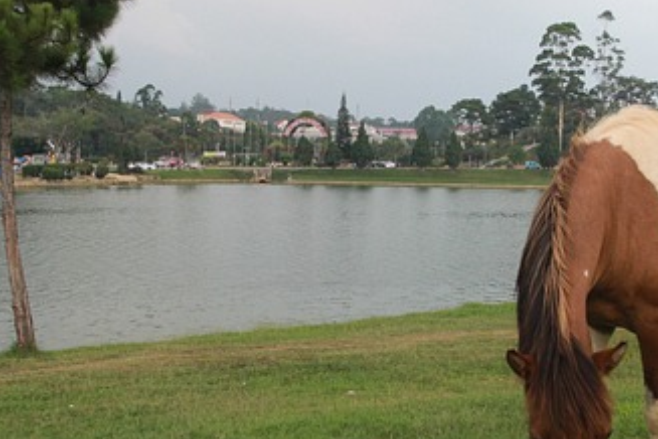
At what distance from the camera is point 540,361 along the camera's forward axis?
2.88 meters

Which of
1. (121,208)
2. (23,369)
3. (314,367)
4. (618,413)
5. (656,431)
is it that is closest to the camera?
(656,431)

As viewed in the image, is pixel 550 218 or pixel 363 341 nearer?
pixel 550 218

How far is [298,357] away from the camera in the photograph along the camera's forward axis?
11331 millimetres

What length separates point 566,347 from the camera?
2824mm

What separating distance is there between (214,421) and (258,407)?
2.83 ft

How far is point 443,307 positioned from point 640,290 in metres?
17.2

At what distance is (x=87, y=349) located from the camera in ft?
48.1

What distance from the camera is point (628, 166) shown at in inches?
137

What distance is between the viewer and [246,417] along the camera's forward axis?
23.6 ft

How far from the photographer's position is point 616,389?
7391 millimetres

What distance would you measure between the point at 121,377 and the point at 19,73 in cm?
498

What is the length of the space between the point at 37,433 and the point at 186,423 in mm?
1309

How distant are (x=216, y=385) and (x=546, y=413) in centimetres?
731

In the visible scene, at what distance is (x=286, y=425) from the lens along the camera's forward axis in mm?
6364

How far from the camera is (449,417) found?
6.08 m

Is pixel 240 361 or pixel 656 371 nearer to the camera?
pixel 656 371

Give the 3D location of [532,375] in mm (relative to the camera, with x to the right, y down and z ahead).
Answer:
(725, 556, 2892)

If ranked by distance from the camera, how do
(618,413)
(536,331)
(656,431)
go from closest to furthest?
1. (536,331)
2. (656,431)
3. (618,413)

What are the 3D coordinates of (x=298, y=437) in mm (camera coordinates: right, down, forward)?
(-199, 1522, 5837)

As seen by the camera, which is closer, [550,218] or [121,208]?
[550,218]

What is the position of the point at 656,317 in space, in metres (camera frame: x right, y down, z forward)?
(1.39, 0.42, 3.40)

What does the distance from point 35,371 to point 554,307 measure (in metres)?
10.3
